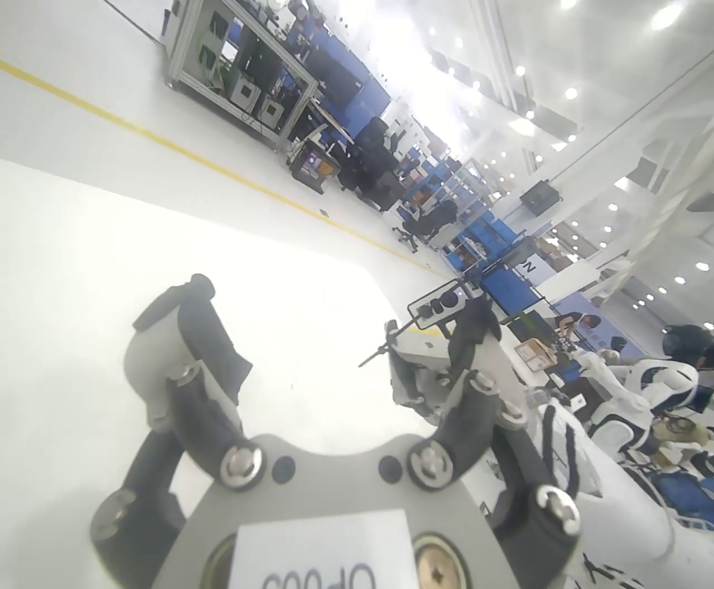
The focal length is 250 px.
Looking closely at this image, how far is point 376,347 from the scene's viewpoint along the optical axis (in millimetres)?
657

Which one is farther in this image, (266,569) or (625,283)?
(625,283)

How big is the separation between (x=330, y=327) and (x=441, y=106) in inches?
308.32

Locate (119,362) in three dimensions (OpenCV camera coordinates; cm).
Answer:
(-25.6, 8.0, 28.3)

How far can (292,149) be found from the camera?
3.208m

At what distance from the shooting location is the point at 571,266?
6.049 metres

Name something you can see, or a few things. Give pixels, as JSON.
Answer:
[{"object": "zip tie", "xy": [384, 345]}]

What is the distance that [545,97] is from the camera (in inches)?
234.52

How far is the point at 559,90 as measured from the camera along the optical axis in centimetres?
560.2

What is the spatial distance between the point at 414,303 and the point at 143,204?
1.655 ft

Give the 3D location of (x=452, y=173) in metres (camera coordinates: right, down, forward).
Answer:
(2.597, -2.840, 5.898)

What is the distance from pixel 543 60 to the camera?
17.501ft

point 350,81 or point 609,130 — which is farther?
point 609,130

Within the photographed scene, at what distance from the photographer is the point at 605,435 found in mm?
1691

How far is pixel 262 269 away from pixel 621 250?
8.527m

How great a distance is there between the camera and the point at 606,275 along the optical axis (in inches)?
236.21

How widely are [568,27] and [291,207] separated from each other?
6490 mm

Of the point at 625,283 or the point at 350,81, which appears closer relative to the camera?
the point at 350,81
